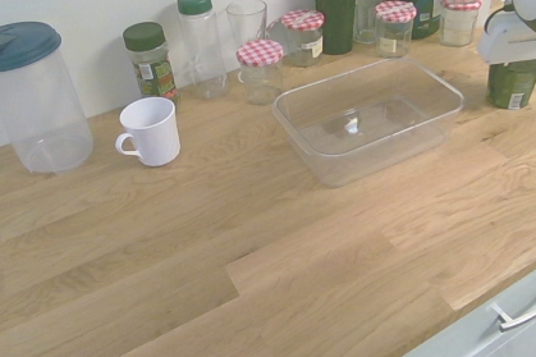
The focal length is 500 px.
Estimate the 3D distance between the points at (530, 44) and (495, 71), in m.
0.075
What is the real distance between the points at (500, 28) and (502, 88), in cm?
13.7
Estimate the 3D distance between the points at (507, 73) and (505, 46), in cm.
6.8
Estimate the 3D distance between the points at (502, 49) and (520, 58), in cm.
4.2
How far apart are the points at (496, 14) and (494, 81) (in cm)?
14.3
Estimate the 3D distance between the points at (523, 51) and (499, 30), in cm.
6.9
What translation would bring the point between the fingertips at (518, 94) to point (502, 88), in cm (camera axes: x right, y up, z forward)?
-4.2, 0.6, -3.4
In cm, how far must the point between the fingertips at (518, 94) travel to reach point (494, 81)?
6.5
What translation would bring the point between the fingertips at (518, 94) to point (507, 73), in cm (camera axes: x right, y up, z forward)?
-4.4, 2.9, -5.9
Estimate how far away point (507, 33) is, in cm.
71.7
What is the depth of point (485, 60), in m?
0.751
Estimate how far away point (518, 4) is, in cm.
58.4
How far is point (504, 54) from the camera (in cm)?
74.6
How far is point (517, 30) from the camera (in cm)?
71.4
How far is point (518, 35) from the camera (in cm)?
72.5
